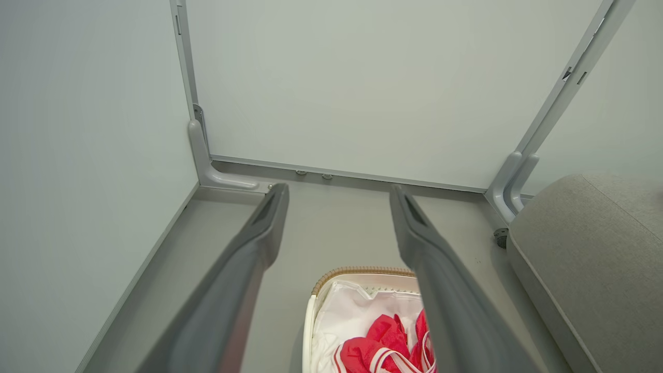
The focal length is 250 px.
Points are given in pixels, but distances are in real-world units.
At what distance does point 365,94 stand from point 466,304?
2.197 feet

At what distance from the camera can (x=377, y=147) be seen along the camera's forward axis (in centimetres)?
77.4

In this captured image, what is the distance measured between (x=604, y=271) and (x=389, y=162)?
1.756 feet

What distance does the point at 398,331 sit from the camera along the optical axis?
45.4 cm

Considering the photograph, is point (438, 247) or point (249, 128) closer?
point (438, 247)

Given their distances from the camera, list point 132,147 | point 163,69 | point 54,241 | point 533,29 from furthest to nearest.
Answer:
point 533,29
point 163,69
point 132,147
point 54,241

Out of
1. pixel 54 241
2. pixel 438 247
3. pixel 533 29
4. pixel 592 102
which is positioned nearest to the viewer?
pixel 438 247

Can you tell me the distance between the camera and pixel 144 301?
0.497m

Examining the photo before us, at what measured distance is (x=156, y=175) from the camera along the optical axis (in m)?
0.479

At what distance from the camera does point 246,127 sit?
0.727 m

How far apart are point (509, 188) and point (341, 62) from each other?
712mm

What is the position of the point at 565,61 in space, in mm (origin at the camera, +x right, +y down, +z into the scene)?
(614, -306, 633)

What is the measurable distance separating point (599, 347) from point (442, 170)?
1.781ft

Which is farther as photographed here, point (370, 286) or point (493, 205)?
point (493, 205)

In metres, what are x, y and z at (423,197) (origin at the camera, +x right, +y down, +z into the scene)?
(0.328, 0.070, 0.907)

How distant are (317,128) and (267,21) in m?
0.290

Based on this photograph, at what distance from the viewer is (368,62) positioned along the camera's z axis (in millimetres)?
631

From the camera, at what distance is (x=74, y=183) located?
30.3 centimetres

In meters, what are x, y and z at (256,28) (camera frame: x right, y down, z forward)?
(-0.177, -0.349, 0.579)

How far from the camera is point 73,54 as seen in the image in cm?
27.4

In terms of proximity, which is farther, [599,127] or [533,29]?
[599,127]

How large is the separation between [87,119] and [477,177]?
973 millimetres

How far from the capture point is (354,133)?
0.745 meters
